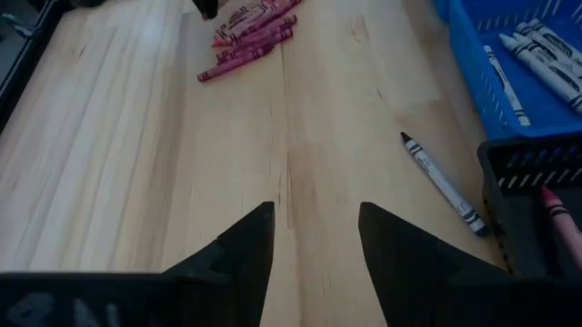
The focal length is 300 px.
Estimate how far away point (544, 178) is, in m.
0.178
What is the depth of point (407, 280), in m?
0.072
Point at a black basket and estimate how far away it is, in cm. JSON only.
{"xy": [524, 163], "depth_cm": 16.8}
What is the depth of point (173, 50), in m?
0.373
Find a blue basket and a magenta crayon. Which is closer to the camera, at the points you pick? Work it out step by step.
Blue basket: pixel (482, 18), depth ≈ 24.8 cm
Magenta crayon: pixel (231, 64), depth ≈ 32.5 cm
Compare the depths: 24.8 < 32.5
Closer to the camera: blue basket
